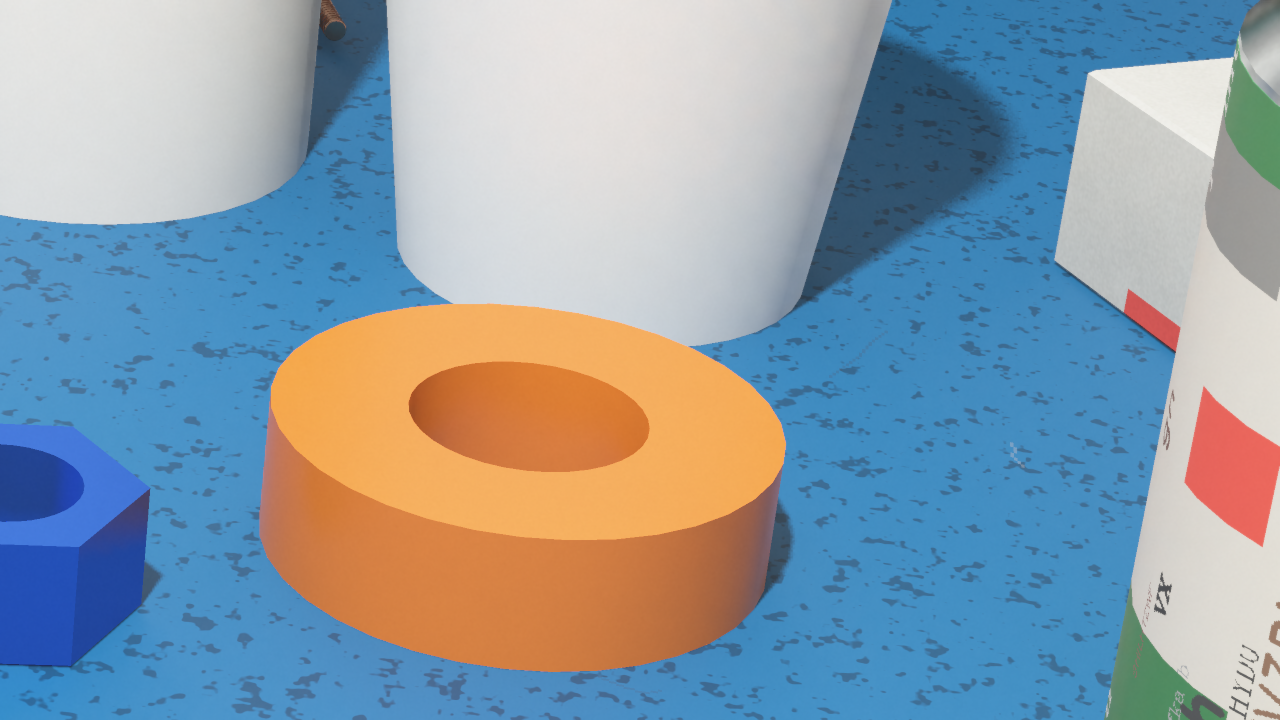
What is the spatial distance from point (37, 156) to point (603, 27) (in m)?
0.096

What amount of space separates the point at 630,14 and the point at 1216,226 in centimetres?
17.6

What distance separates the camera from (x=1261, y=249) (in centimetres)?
40.9

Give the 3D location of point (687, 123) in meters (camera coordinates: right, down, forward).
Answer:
(0.007, -0.034, 0.591)

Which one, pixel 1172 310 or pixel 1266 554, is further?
pixel 1172 310

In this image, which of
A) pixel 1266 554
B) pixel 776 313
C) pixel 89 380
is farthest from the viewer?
pixel 776 313

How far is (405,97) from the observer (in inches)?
24.11

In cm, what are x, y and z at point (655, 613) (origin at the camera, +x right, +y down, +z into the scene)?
(0.2, 3.2, 52.4)

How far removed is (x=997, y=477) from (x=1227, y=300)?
17.3 cm

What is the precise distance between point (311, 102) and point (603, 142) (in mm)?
84

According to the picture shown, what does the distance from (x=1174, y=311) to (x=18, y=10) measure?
0.592 ft

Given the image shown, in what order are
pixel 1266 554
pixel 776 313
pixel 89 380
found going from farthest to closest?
pixel 776 313 → pixel 89 380 → pixel 1266 554

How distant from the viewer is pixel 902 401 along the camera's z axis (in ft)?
1.990

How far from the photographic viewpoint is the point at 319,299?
24.17 inches

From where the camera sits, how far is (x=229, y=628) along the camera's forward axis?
523 mm

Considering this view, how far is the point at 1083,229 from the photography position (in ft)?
2.133

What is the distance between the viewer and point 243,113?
2.079 feet

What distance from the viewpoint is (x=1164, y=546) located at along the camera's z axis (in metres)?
0.431

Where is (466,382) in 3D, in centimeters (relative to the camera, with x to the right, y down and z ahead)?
(-2.3, 0.3, 55.7)

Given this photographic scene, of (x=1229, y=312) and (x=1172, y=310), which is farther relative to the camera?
(x=1172, y=310)

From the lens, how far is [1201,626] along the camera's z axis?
425mm

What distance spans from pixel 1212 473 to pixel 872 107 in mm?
296
